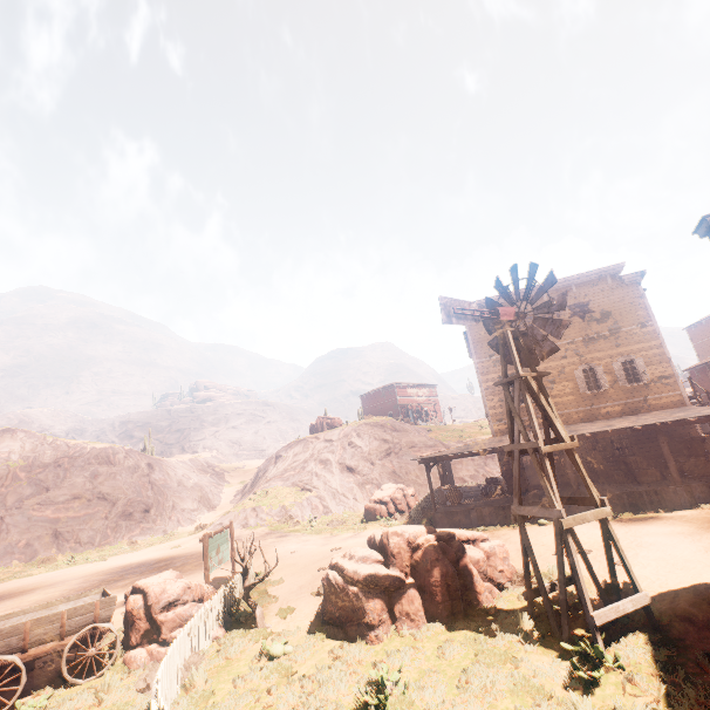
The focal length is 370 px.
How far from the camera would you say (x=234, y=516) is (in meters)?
31.5

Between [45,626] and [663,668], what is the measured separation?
12542 millimetres

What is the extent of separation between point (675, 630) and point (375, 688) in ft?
19.2

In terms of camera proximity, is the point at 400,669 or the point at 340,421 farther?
the point at 340,421

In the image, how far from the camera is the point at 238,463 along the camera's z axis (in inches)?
2499

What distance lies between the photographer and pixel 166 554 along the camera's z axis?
25.1 metres

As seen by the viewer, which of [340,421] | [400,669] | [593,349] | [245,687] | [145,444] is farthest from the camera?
[145,444]

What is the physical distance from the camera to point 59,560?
2854 centimetres

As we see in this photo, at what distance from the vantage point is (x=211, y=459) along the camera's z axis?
61.3 meters

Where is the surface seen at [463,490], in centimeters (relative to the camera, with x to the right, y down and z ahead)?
(778, 974, 2708)

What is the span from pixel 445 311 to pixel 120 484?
39632 mm

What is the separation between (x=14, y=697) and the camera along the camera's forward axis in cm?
804

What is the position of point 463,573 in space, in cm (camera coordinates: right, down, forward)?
(282, 570, 985)

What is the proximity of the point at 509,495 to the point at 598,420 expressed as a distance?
655 cm

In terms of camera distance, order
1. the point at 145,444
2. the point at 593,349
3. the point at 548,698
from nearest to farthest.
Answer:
the point at 548,698, the point at 593,349, the point at 145,444

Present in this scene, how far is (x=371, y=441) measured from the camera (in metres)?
38.4

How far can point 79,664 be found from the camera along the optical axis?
967 cm

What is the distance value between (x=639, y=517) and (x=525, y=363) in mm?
11893

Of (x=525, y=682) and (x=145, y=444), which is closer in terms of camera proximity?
(x=525, y=682)

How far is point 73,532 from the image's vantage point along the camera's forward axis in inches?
1241

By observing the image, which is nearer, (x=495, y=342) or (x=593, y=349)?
(x=495, y=342)

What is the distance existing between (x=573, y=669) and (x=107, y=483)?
4093cm

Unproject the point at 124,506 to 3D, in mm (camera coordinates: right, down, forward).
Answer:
(-21488, 14199, 35034)
